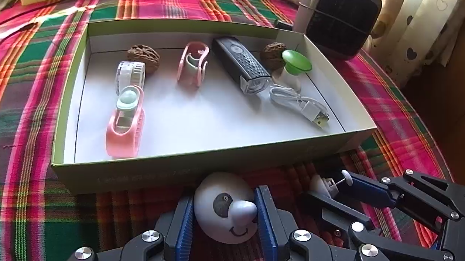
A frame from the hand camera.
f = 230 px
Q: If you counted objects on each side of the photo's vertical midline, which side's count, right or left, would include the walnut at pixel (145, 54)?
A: Left.
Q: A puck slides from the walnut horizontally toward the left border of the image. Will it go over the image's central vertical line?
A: No.
